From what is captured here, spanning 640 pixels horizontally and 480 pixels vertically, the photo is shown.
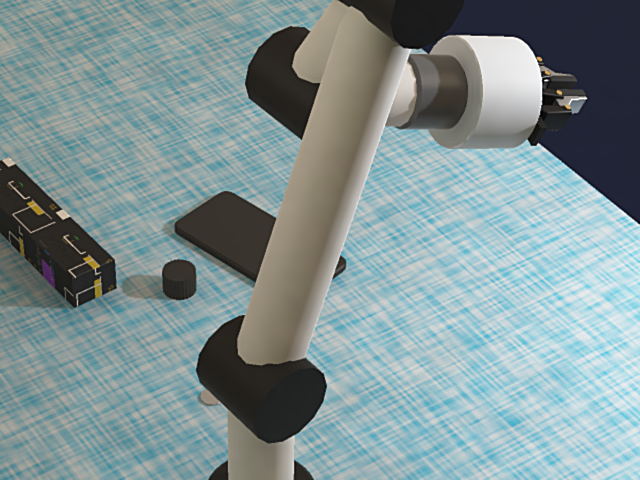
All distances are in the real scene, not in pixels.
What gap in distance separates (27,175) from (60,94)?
177 millimetres

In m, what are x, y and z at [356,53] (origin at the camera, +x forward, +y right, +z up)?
(1.272, 0.024, 0.121)

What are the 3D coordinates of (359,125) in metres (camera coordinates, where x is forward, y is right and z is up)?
(1.292, 0.026, 0.076)

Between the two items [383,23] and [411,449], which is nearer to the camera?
[383,23]

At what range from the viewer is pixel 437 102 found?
138.4cm

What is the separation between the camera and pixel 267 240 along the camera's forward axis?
175.1 cm

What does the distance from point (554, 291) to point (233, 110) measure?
391 millimetres

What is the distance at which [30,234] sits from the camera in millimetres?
1710

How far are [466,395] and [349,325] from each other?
0.127 metres

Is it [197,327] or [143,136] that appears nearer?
[197,327]

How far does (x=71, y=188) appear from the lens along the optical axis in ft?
5.957

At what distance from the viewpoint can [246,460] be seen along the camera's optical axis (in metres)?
1.432

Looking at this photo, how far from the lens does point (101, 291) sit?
169.8 cm

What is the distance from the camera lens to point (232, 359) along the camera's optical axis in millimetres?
1387

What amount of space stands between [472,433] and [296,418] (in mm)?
231

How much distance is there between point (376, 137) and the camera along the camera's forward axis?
1.308m
